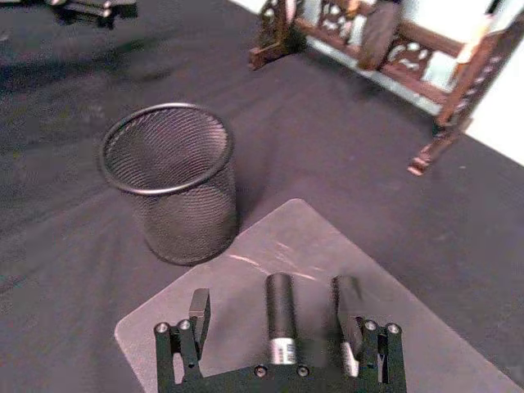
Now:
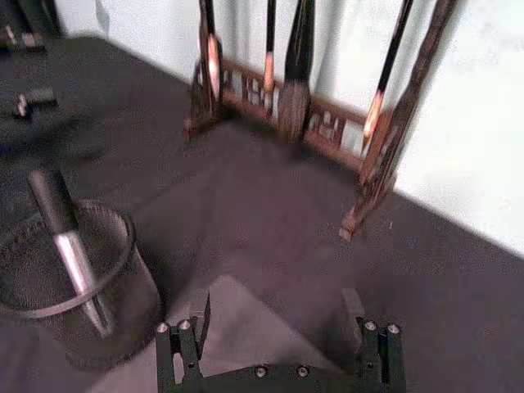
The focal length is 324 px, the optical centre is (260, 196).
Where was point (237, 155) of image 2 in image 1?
[303, 87]
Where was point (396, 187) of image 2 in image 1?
[470, 130]
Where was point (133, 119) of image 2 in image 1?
[197, 43]
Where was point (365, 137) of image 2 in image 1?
[459, 66]
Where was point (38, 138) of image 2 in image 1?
[105, 56]
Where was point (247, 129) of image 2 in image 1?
[314, 62]
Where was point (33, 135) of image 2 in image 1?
[100, 52]
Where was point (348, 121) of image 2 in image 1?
[437, 52]
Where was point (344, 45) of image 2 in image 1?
out of view
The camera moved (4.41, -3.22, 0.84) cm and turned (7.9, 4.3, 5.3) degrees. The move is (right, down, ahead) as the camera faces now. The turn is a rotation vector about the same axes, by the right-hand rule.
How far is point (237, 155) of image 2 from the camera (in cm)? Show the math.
Same point in image 1: (303, 87)
Lens distortion: small
Without the rotation = (303, 87) rotated by (-7.9, -4.3, -5.3) degrees = (270, 133)
Shift in x = 270 − 237 = 33 px
Pixels from centre = 270 − 260 = 10 px
Depth = (focal length × move right − pixels from centre × move ahead) ÷ shift = (324 × 4.41 − 10 × 0.84) ÷ 33 = (1428.84 − 8.4) ÷ 33 = 1420.44 ÷ 33 = 43.0 cm
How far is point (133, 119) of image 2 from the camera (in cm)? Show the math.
Same point in image 1: (197, 43)
Lens distortion: small
Without the rotation = (197, 43) rotated by (-7.9, -4.3, -5.3) degrees = (164, 100)
Shift in x = 164 − 133 = 31 px
Pixels from centre = 164 − 260 = -96 px
Depth = (focal length × move right − pixels from centre × move ahead) ÷ shift = (324 × 4.41 − (-96) × 0.84) ÷ 31 = (1428.84 − (-80.64)) ÷ 31 = 1509.48 ÷ 31 = 48.7 cm
